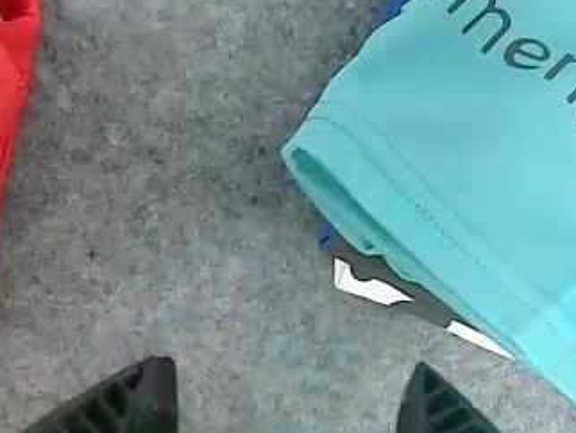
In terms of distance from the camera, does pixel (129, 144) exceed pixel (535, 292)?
yep

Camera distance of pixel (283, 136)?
27 cm

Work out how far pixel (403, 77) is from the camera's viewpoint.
22 cm

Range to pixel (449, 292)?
23 cm

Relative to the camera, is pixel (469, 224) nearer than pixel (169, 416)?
nope

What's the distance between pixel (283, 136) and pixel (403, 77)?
6 cm

